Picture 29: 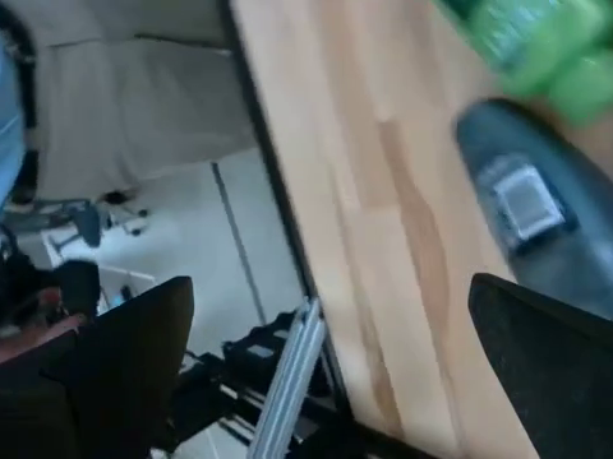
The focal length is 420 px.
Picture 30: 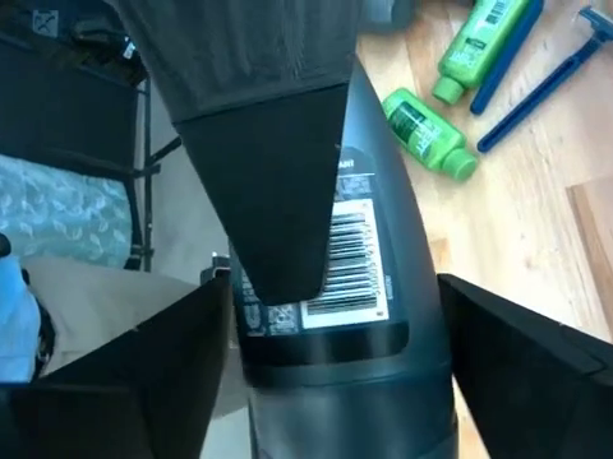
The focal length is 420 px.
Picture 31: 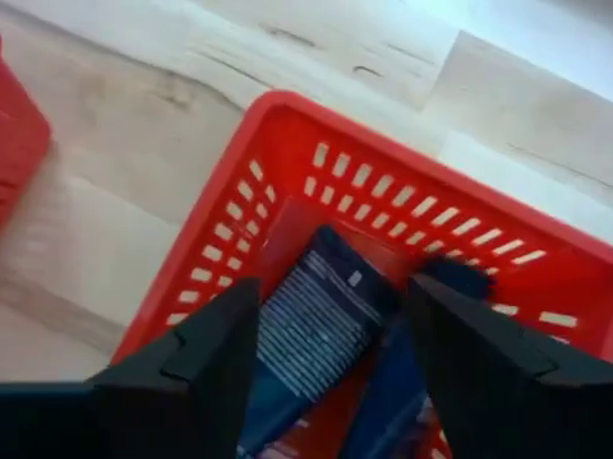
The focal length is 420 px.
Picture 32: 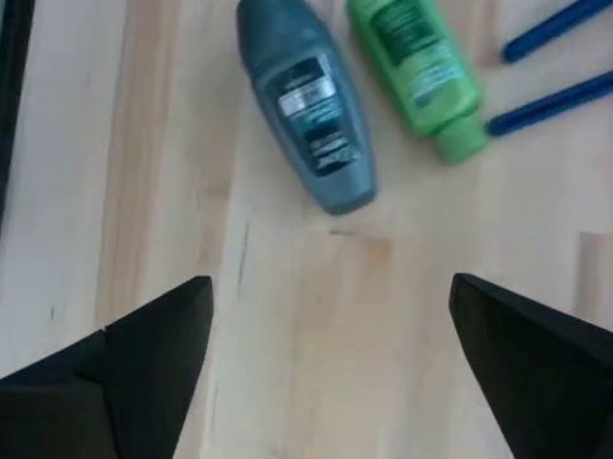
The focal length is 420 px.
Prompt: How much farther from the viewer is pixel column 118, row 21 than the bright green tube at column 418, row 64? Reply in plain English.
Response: Pixel column 118, row 21 is more remote from the camera than the bright green tube at column 418, row 64 by 5.4 centimeters.

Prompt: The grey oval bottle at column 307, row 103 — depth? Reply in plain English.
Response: Relative to the camera, the grey oval bottle at column 307, row 103 sits at a depth of 18.8 centimeters.

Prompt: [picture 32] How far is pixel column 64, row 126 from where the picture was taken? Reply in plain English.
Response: In camera coordinates, pixel column 64, row 126 has a depth of 24.6 centimeters.

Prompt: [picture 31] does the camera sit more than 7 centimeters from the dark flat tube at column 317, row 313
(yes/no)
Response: Yes

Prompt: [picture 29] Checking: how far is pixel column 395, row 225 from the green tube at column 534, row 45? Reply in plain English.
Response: The estimated distance from the green tube at column 534, row 45 to pixel column 395, row 225 is 12.0 centimeters.

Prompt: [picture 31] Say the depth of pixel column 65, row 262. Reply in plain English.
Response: In camera coordinates, pixel column 65, row 262 has a depth of 16.1 centimeters.

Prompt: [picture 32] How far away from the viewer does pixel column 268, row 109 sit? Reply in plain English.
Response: From the look of it, pixel column 268, row 109 is 19.2 centimeters from the camera.

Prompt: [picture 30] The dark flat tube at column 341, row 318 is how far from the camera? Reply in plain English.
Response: The distance from the camera to the dark flat tube at column 341, row 318 is 8.4 centimeters.

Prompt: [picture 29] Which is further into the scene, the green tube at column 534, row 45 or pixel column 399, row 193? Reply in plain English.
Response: Between the green tube at column 534, row 45 and pixel column 399, row 193, the greater distance from the camera belongs to pixel column 399, row 193.

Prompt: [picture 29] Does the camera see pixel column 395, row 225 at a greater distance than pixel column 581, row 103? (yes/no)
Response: Yes

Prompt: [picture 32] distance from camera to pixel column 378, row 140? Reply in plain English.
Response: Pixel column 378, row 140 is at a depth of 21.9 centimeters.

